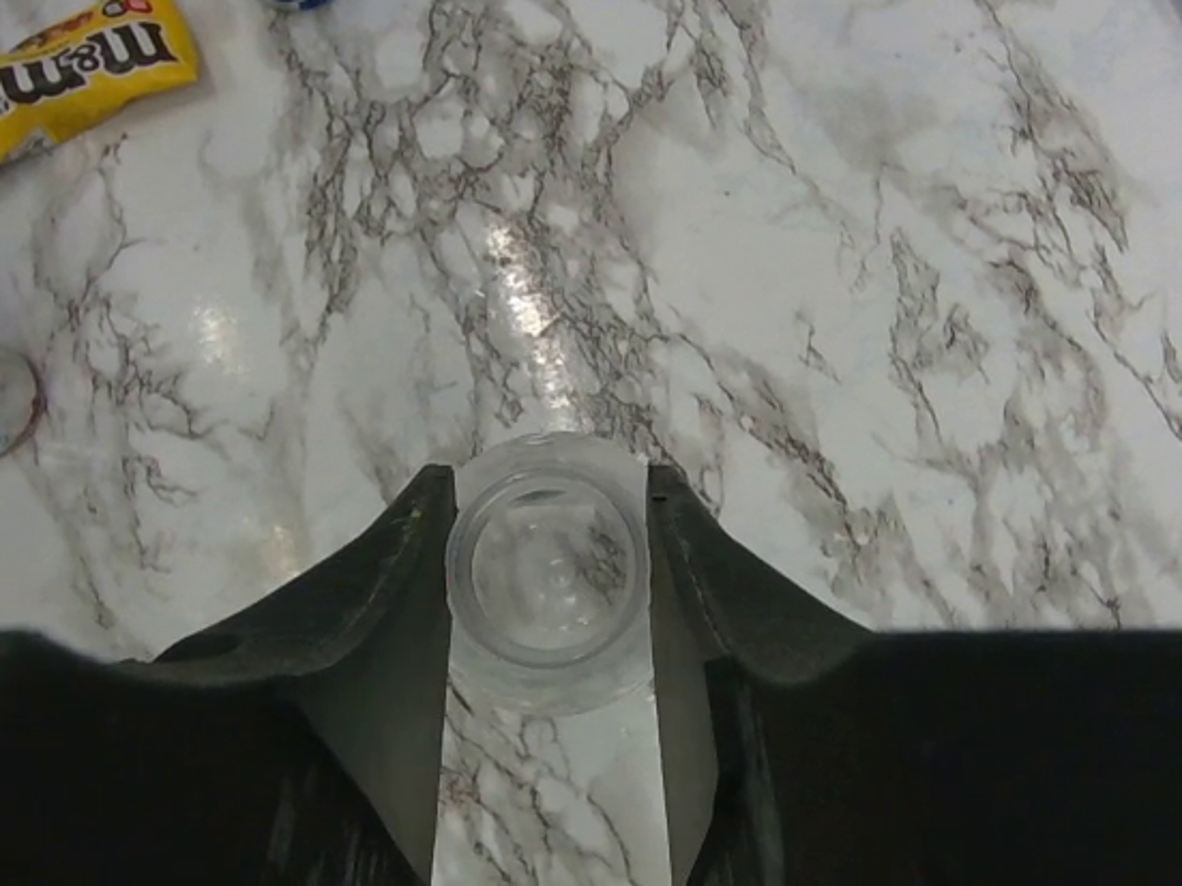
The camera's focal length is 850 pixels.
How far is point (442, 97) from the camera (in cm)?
38.6
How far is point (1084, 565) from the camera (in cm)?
34.0
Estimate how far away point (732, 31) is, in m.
0.392
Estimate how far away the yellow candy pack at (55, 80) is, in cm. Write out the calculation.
Real span: about 4.6 cm
Edges: (33, 36), (81, 130)
Span in the image = sqrt((81 - 33)^2 + (130 - 36)^2) = 106 px
Depth = focal length * real span / span in the image = 850 * 4.6 / 106 = 36.9 cm
